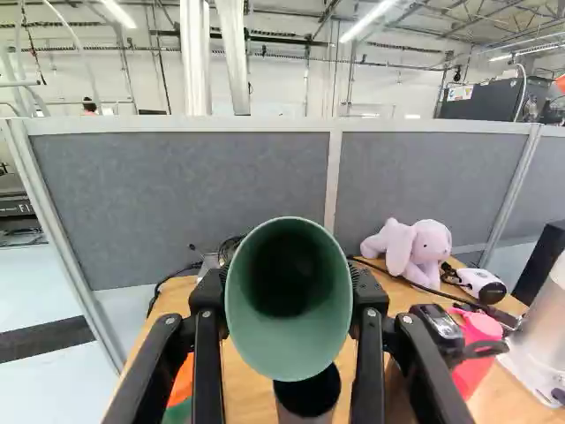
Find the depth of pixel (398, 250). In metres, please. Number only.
0.65

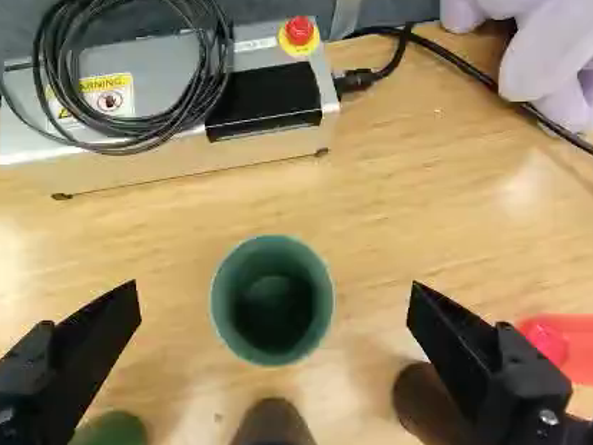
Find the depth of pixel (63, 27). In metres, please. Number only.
0.35

